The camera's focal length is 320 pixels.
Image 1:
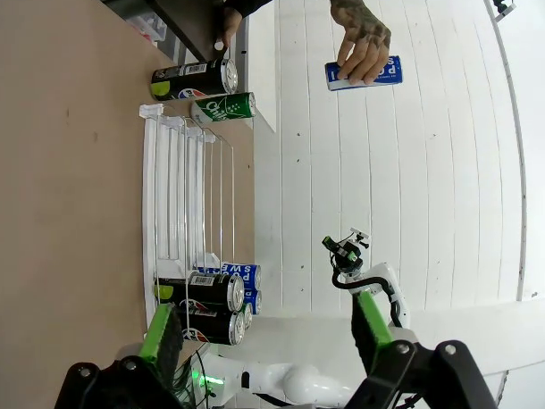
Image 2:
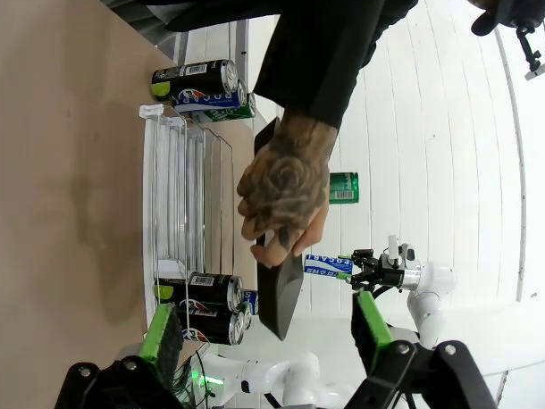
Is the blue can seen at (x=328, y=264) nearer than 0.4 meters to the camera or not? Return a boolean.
false
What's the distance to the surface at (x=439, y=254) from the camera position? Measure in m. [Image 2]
1.97
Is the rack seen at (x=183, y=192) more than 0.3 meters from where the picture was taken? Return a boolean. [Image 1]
true
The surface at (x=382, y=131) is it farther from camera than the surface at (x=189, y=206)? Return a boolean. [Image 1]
true
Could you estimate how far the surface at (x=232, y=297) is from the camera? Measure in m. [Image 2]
0.46
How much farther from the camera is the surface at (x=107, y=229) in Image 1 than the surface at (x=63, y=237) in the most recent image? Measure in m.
0.08
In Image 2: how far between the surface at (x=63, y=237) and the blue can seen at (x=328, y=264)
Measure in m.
0.66
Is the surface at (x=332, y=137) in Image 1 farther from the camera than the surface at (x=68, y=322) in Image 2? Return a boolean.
true
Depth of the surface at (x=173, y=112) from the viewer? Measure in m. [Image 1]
0.56
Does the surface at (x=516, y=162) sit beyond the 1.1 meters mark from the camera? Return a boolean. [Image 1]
true
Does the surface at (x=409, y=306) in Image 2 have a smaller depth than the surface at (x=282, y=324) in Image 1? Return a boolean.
true
